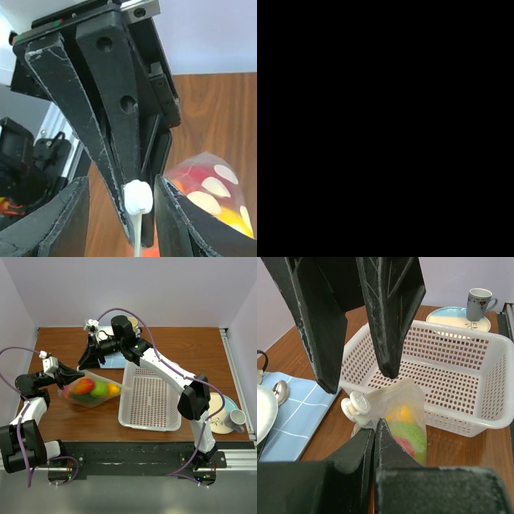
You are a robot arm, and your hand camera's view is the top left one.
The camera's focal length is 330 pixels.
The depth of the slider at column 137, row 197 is 16.9 centimeters.
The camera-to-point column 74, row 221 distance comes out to 10.2 centimeters.
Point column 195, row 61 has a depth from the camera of 61.2 centimeters.
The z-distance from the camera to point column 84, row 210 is 12.3 centimeters.
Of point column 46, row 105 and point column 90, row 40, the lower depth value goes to point column 90, row 40.
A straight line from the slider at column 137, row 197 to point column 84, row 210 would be 5.1 centimeters long.
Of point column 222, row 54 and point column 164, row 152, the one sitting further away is point column 222, row 54.
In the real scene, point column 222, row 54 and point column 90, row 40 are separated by 47.8 centimeters, point to point.
